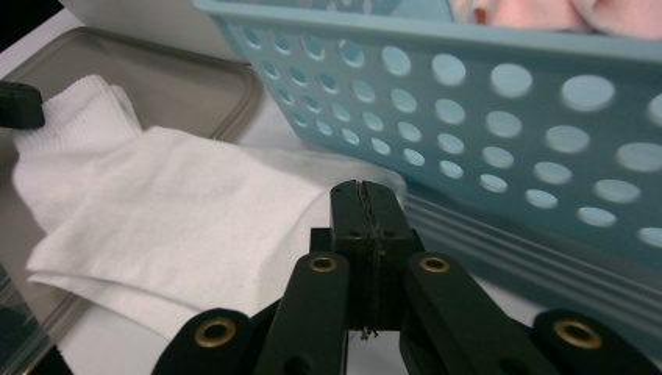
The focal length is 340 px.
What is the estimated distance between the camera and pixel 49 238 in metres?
0.173

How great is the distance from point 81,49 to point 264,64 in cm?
31.7

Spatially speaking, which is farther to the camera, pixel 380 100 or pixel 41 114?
pixel 41 114

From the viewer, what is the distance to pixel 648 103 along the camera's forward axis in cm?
6.5

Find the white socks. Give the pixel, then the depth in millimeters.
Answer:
(170, 211), 172 millimeters

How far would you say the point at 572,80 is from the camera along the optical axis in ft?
0.228

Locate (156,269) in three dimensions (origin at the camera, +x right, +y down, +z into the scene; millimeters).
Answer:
(-80, 38, 155)

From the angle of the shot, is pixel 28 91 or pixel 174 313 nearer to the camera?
pixel 174 313

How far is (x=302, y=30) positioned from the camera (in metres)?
0.102

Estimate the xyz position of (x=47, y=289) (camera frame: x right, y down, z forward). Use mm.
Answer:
(-147, 54, 176)

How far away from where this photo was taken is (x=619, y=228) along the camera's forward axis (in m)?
0.098

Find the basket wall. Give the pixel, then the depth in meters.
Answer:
(500,100), 0.084 meters

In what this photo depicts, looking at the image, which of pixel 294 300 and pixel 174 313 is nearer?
pixel 294 300

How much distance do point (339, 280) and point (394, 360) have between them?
0.065 m

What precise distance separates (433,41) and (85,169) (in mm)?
205

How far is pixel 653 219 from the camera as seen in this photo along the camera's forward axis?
88 mm

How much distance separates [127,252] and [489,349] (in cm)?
16.8

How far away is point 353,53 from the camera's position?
0.101 metres

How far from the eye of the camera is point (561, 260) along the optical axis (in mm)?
116
